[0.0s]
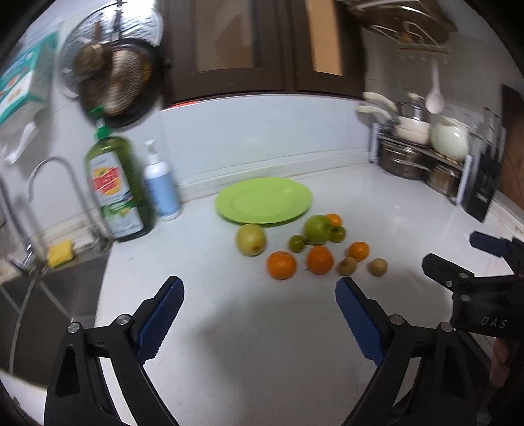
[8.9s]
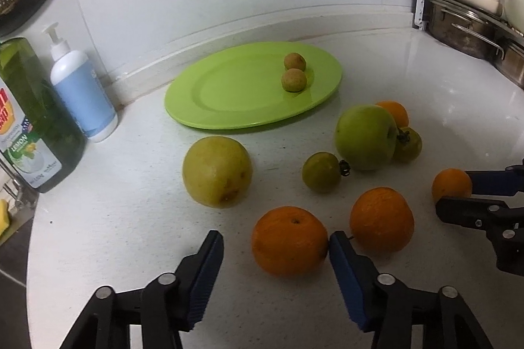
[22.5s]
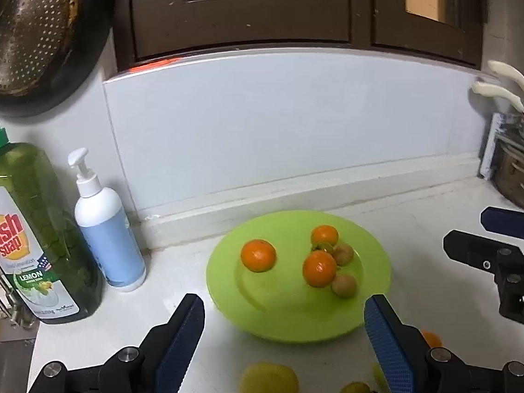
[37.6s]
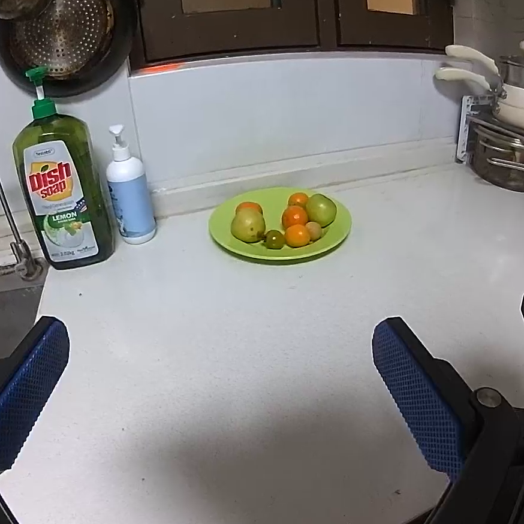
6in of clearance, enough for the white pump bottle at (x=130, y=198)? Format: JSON {"estimate": true}
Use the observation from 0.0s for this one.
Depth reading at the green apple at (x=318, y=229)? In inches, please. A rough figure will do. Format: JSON {"estimate_in": 12}
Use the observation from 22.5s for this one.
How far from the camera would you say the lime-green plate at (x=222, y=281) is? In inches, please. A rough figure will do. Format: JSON {"estimate_in": 12}
